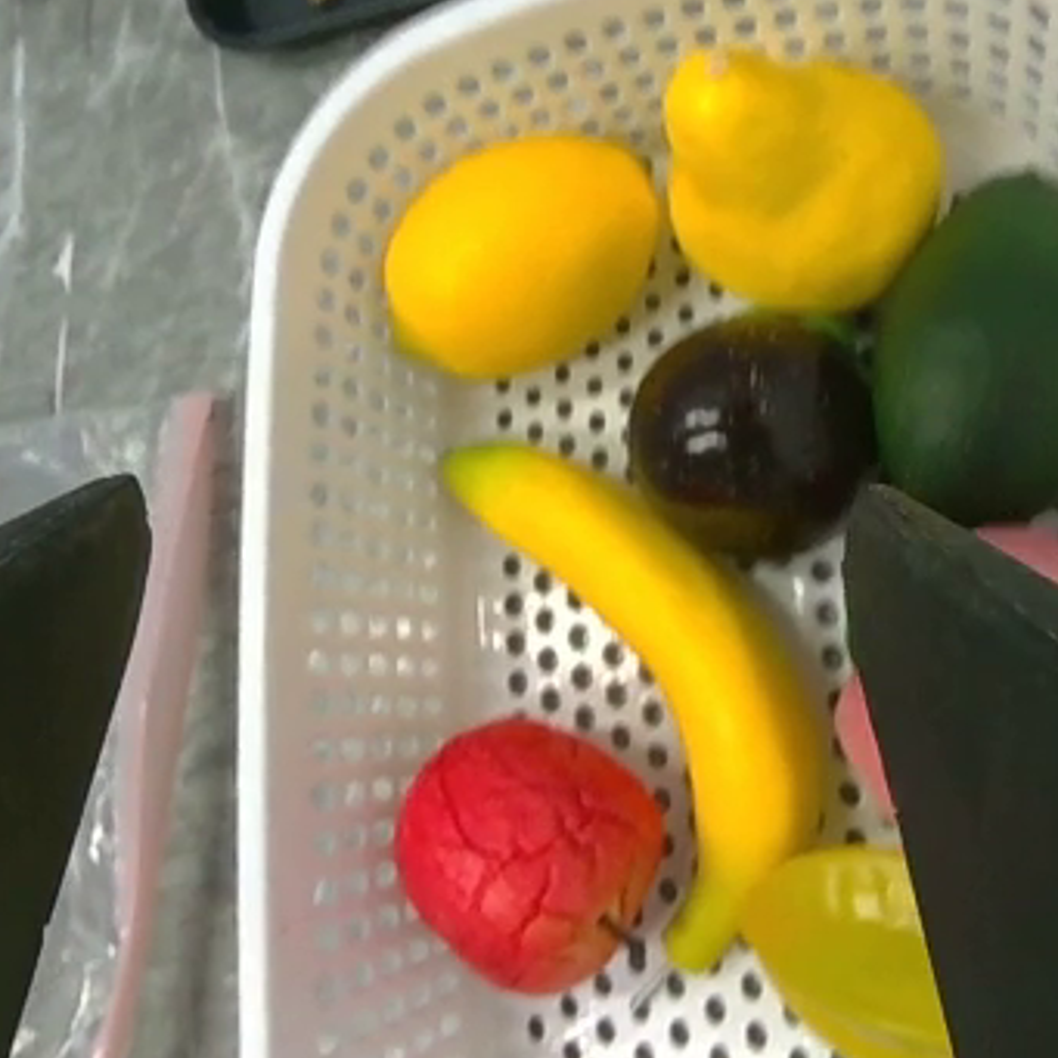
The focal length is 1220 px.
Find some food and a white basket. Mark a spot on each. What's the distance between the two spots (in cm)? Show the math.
Food: at (522, 249), depth ≈ 35.0 cm
White basket: at (398, 631), depth ≈ 36.4 cm
Offset across the image ≈ 11.9 cm
Depth offset = 36.4 - 35.0 = 1.4 cm
Total distance = √(offset across the image² + depth offset²) = √(11.9² + 1.4²) = 12.0 cm
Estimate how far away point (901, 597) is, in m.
0.124
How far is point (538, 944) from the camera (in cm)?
29.4
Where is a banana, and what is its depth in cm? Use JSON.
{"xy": [696, 628], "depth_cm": 31.9}
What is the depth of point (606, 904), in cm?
30.1
